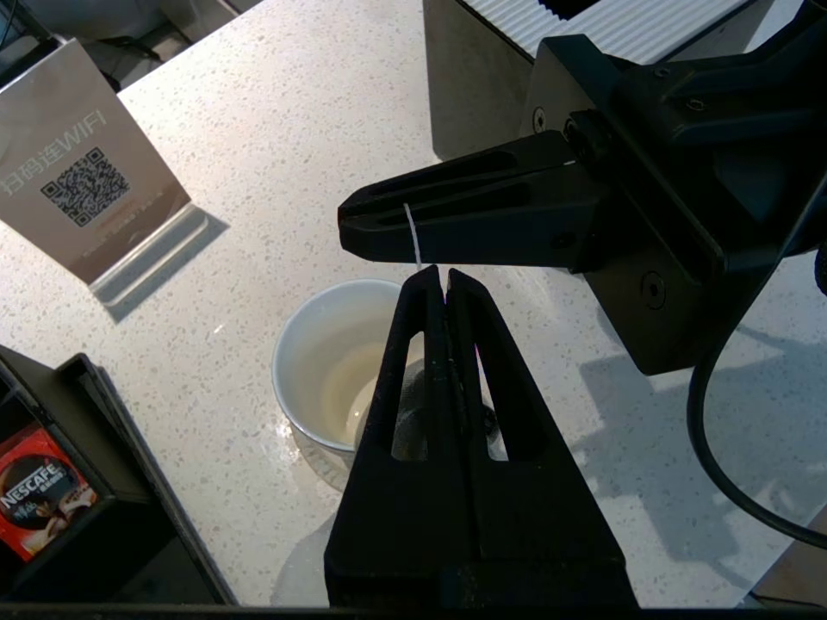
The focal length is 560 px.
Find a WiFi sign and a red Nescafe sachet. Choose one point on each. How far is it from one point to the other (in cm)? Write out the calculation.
WiFi sign: at (68, 190), depth ≈ 34.9 cm
Red Nescafe sachet: at (27, 495), depth ≈ 31.3 cm
Offset across the image ≈ 18.0 cm
Depth offset = 34.9 - 31.3 = 3.6 cm
Straight-line distance = sqrt(offset across the image^2 + depth offset^2) = sqrt(18.0^2 + 3.6^2) = 18.4 cm
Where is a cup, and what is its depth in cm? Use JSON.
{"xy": [325, 378], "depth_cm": 32.2}
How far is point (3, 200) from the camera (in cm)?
32.2
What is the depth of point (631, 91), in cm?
15.1
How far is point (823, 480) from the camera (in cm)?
33.3
